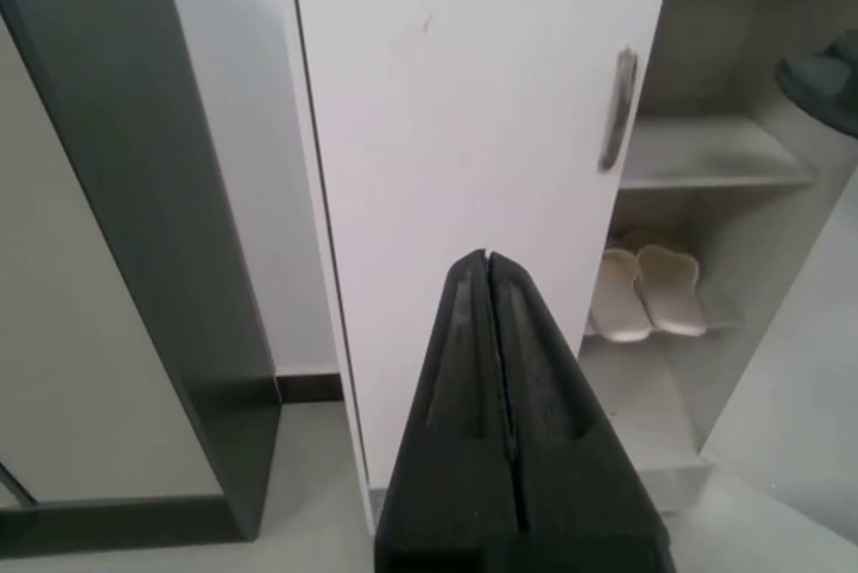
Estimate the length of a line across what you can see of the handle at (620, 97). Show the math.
Real span ≈ 9.2 cm
Edge pixels: (607, 170), (630, 49)
Span in the image = sqrt((630 - 607)^2 + (170 - 49)^2) = 123 px
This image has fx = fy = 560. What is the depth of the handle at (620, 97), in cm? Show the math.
Depth = focal length * real span / span in the image = 560 * 9.2 / 123 = 41.9 cm
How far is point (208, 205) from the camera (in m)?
0.698
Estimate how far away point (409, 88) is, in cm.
40.9
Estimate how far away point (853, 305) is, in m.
0.565
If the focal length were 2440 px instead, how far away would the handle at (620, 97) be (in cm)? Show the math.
Depth = focal length * real span / span in the image = 2440 * 9.2 / 123 = 182.5 cm
